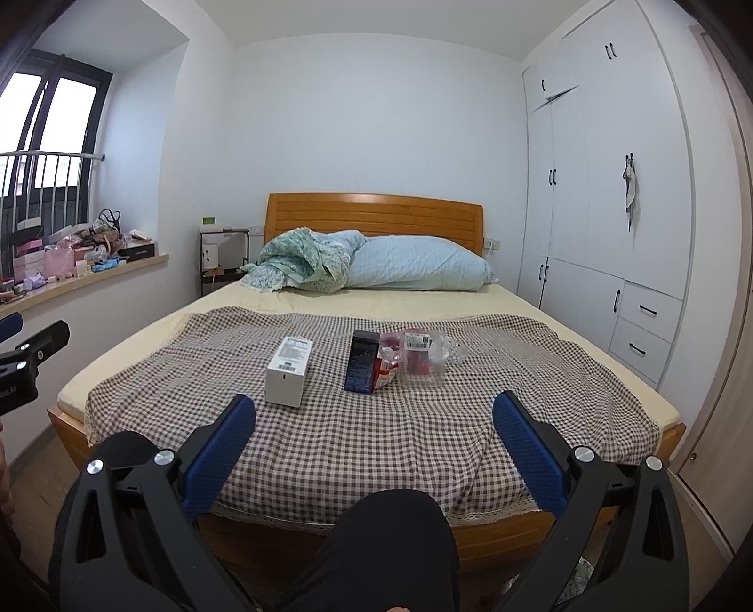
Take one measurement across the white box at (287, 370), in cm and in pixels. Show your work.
Actual size ≈ 7.0 cm
Edge pixels: (267, 366), (305, 374)
Size in the image = √((305 - 267)² + (374 - 366)²) = 39 px
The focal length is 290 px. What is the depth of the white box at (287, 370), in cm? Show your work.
Depth = focal length · actual size / size in the image = 290 · 7.0 / 39 = 52.1 cm
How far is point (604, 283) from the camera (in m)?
1.266
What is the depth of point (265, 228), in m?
2.118
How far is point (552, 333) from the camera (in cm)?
96.2
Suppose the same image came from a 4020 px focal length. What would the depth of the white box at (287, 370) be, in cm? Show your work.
Depth = focal length · actual size / size in the image = 4020 · 7.0 / 39 = 721.5 cm
